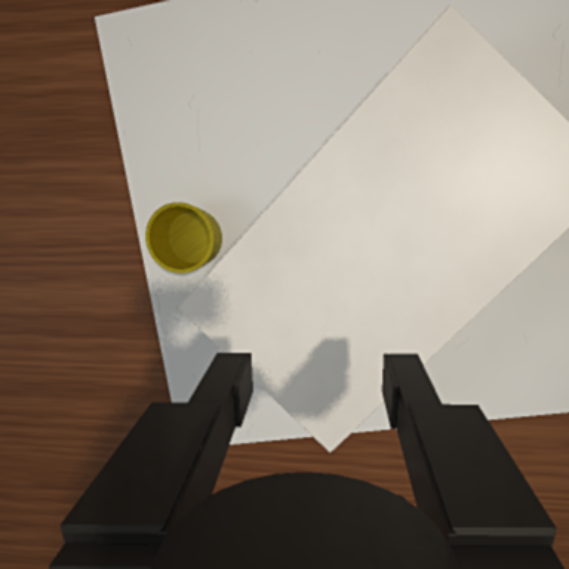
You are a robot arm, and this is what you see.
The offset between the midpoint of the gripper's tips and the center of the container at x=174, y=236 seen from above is 13.0 cm.
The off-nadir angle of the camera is 13 degrees.
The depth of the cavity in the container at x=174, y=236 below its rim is 2.5 cm.
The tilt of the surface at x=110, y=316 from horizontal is 0 degrees.
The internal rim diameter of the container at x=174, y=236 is 4.7 cm.
